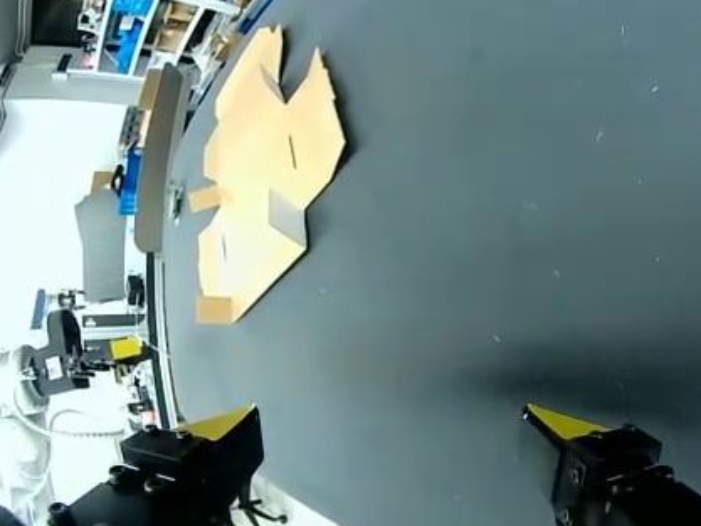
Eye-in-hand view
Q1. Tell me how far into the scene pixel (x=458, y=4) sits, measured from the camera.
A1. About 18.6 centimetres.

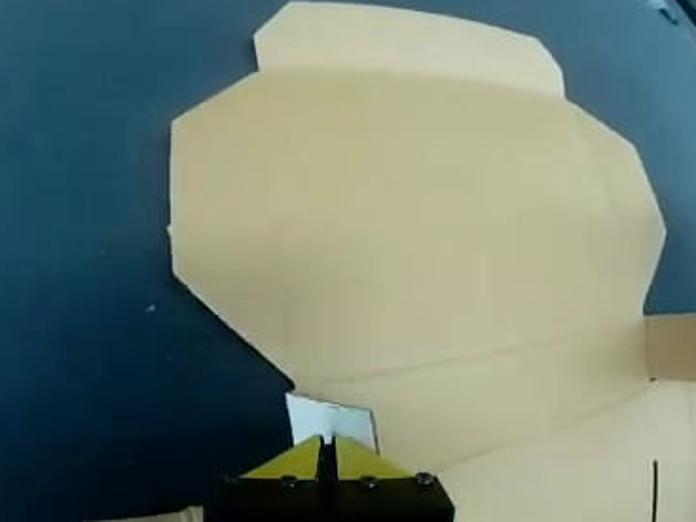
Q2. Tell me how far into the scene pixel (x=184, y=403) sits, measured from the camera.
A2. About 12.6 centimetres.

